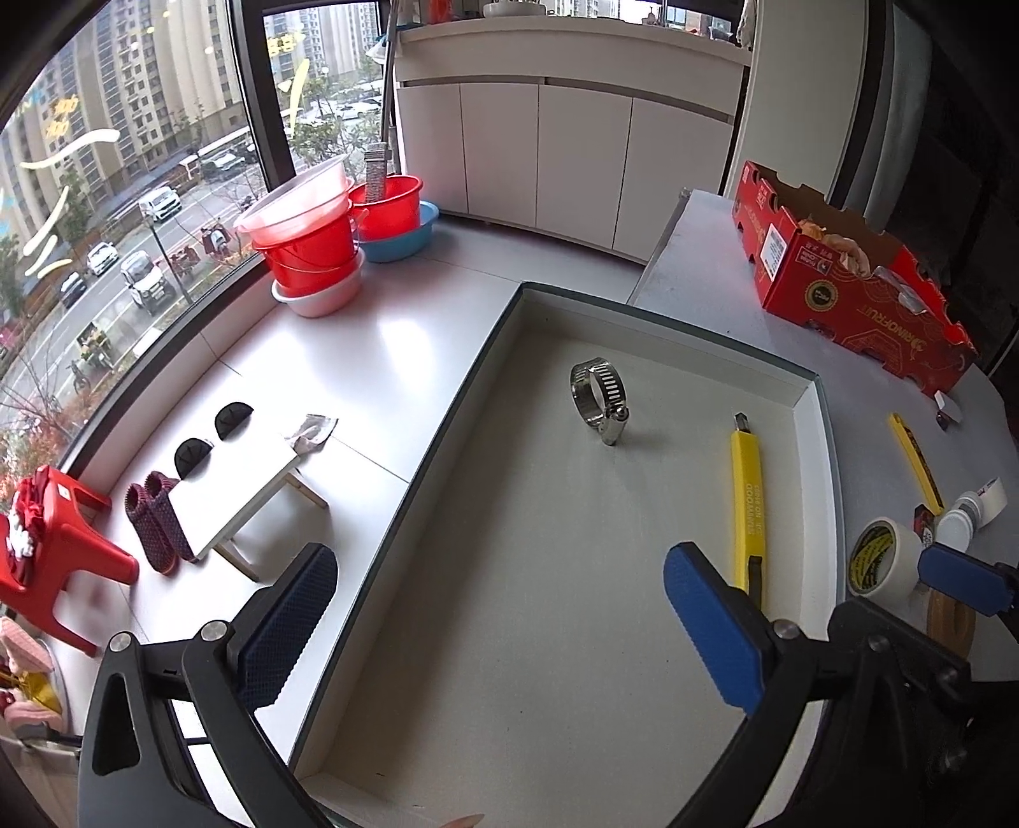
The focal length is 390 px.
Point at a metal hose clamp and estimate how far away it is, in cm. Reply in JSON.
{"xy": [599, 397], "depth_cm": 18.1}
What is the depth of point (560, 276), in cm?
120.2
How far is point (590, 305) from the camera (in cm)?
22.4
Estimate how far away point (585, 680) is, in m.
0.137
